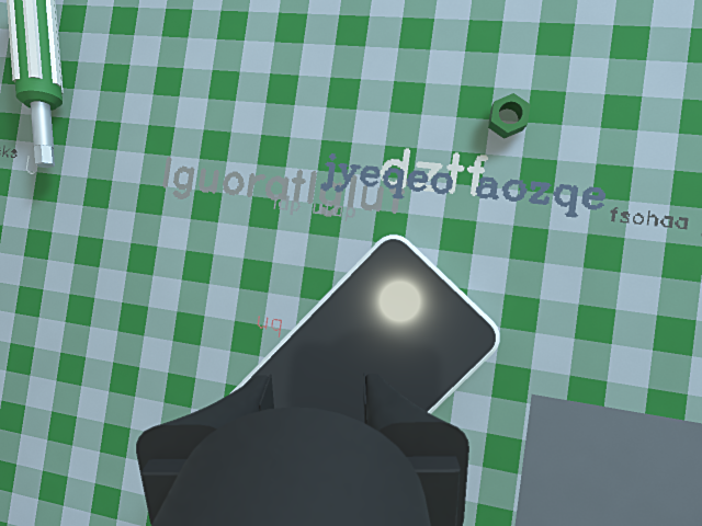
From where this photo was taken, how far away is the screwdriver @ (36, 68) in millimetres? Reply in plain English. Answer: Looks like 214 mm.
Tell me the distance between the camera and the phone @ (382, 335). (Unit: millimetres) Reply in plain English. Answer: Depth: 192 mm.
Of point (60, 336) and point (550, 300), which one is farther from the camera? Reply in plain English. Answer: Point (60, 336), by depth.
Camera distance of the nut @ (513, 105) in millimetres? Reply in plain English. Answer: I'd estimate 191 mm.
What's the camera depth reading for point (524, 446) in millimetres? Reply in plain English. Answer: Point (524, 446) sits about 188 mm away.
